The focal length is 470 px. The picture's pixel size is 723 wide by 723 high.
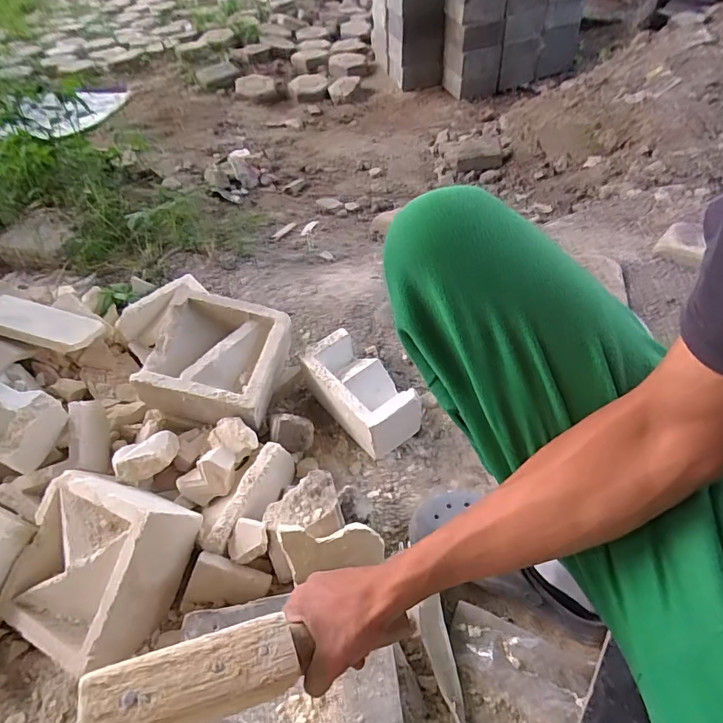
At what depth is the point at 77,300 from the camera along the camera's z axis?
0.935 metres

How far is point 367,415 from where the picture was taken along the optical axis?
2.281 ft

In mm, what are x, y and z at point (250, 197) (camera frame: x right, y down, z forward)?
(-410, -602, 1795)

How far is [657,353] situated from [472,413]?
0.153m

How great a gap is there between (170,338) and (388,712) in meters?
0.617

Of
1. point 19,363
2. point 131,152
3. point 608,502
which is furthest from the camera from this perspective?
point 131,152

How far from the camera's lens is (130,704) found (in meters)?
0.292

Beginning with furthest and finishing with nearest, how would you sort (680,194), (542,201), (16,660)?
(542,201)
(680,194)
(16,660)

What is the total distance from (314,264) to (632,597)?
1.083m

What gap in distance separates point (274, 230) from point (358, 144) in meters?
0.747

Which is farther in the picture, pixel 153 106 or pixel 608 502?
pixel 153 106

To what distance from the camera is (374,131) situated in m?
2.183

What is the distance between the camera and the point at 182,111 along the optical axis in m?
2.070

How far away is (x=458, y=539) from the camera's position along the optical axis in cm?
36.1

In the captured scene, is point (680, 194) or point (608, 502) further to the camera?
point (680, 194)

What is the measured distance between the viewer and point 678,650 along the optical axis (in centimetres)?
29.5

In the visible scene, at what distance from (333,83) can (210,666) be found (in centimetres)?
255.9

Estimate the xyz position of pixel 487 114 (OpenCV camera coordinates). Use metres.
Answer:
(0.562, -1.094, 2.179)

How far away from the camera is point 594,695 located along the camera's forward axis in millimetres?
417

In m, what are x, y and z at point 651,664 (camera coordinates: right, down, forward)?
(0.201, 0.210, 0.314)

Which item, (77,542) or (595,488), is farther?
(77,542)

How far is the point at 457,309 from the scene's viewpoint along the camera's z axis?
15.02 inches

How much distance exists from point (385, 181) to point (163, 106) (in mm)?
1029
